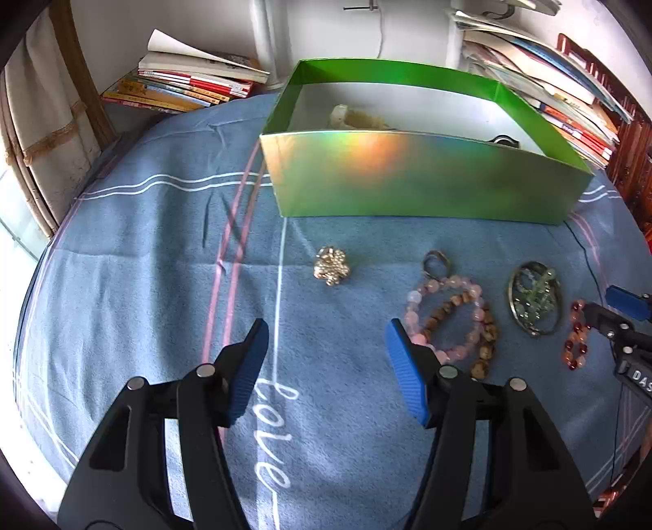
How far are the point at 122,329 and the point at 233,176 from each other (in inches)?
6.75

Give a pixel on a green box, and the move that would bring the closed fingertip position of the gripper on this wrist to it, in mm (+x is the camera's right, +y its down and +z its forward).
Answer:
[427,179], offset (66, -86, 17)

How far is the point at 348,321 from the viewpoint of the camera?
0.468ft

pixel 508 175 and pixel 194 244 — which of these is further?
pixel 194 244

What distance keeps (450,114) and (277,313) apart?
1.087ft

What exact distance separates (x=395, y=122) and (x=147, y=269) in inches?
11.85

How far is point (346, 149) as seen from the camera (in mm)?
133

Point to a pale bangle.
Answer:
(358, 118)

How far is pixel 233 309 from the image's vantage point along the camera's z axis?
5.89 inches

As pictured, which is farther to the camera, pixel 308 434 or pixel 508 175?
pixel 508 175

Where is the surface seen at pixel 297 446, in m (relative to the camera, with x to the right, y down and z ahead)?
(-0.015, 0.099, 0.104)

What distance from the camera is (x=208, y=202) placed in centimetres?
20.6

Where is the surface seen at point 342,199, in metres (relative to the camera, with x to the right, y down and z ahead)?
(0.012, -0.041, 0.169)

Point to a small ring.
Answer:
[437,256]

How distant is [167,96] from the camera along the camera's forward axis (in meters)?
0.298

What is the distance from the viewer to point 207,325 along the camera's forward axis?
0.474 ft

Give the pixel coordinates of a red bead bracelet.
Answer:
[574,338]

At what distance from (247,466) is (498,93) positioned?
0.460 m

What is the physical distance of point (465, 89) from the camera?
23.8 centimetres

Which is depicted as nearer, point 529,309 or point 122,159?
point 529,309

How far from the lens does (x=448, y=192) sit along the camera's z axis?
15.6 centimetres

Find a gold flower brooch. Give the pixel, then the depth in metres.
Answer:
(331, 266), 0.150 metres
